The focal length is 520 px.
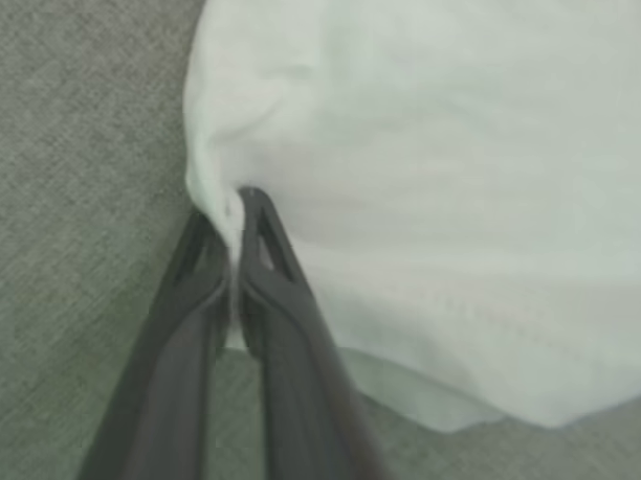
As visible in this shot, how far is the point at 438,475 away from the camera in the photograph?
0.374ft

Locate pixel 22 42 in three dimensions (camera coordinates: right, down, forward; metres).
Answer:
(-0.051, -0.034, 0.077)

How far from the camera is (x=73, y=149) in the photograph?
0.083 m

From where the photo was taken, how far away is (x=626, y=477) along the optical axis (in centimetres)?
12.5

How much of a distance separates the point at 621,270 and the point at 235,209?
75 millimetres

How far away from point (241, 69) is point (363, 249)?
0.040 metres

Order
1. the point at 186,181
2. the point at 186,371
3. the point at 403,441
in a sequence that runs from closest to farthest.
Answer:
the point at 186,371, the point at 186,181, the point at 403,441

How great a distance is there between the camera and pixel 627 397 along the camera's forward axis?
0.118m

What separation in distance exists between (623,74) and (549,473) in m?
0.080

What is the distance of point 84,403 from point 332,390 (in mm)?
54

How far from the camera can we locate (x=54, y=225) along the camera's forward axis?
0.280ft

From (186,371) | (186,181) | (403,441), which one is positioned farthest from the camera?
(403,441)

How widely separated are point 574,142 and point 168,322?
0.080m

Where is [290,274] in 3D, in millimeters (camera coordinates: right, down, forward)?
(-5, 5, 85)

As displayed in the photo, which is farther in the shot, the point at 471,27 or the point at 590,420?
the point at 590,420

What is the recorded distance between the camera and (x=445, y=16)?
0.091 meters

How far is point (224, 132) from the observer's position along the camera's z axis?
0.086 m

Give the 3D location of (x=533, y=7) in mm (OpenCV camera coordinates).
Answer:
(38, -42, 95)

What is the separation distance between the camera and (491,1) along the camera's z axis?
0.093 metres

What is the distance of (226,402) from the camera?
0.334 ft

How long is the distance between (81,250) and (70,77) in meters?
0.031

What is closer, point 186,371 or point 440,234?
point 186,371

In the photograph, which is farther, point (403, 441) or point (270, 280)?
point (403, 441)
